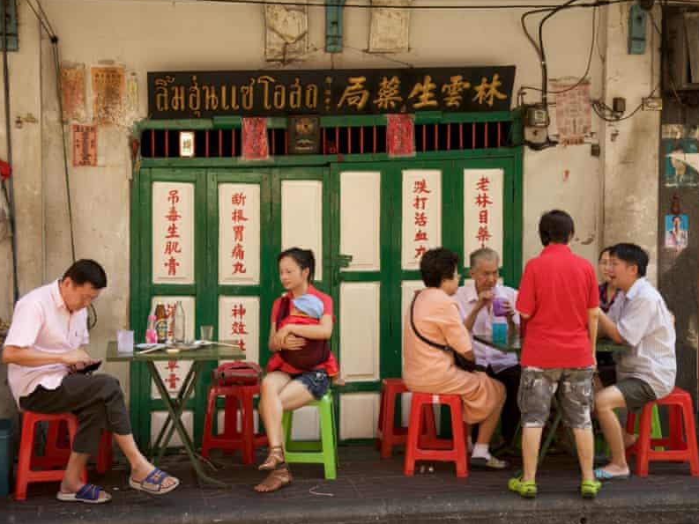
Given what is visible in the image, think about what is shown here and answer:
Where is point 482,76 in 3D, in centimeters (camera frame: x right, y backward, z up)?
(106, -765, 148)

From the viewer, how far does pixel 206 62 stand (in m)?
7.49

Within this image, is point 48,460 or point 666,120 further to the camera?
point 666,120

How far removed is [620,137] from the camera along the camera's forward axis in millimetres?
7738

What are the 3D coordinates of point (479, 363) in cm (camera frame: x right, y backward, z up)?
(98, -728, -77)

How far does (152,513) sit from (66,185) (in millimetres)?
2814

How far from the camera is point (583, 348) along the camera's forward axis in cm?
593

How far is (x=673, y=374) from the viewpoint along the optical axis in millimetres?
6543

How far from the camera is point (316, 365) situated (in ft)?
21.2

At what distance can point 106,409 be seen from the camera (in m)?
5.95

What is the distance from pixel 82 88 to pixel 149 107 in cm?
52

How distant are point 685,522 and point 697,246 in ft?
8.56

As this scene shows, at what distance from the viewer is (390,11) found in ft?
25.0

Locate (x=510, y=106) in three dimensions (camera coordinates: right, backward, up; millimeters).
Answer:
(1303, -7754, 1260)

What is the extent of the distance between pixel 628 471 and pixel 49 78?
5.11 metres

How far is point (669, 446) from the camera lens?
7222mm

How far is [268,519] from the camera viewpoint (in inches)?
226

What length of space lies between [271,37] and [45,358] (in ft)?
10.4

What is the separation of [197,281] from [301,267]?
4.61 ft
